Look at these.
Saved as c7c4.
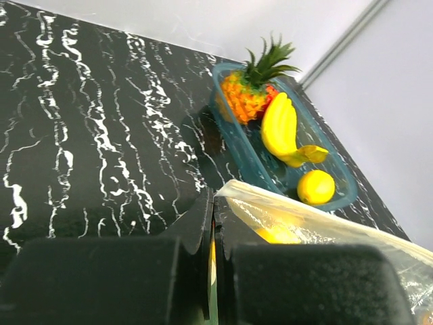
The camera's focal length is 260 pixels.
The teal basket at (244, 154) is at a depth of 46 cm.
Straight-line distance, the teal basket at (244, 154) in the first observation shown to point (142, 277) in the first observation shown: 43 cm.
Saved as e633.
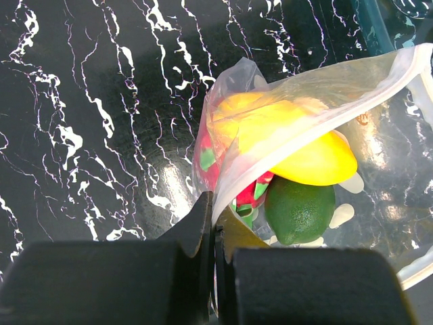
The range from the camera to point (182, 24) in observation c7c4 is 62 cm.
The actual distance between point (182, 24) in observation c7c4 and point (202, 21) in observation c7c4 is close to 5 cm.
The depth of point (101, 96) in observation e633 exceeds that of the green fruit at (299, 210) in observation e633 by 10 cm.
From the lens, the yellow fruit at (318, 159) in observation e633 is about 21 cm away.
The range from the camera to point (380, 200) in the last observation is 34 cm.
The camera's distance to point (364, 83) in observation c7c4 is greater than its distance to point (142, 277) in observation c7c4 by 78 cm.
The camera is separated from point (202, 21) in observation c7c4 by 64 cm.
